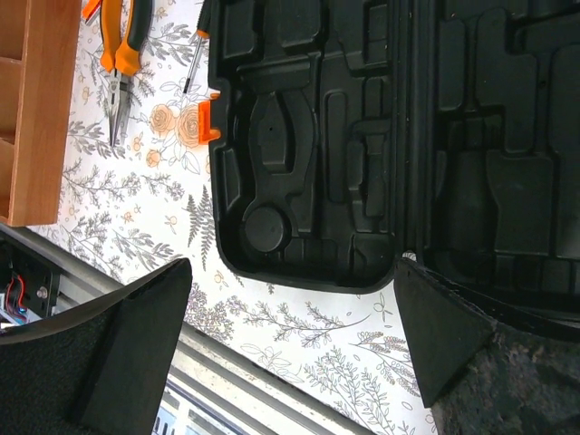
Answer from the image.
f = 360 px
If the black tool case located at (391, 129) were dragged vertically to the bottom of the photo, would the bottom-left quarter contain it?
No
For the quickest grab of the black tool case located at (391, 129), should the gripper parked at the left or right edge of the picture be used?
Right
Which direction, left or right, do you sweep the screwdriver located at (202, 32) to get it farther from the gripper, as the camera sees it?
Left
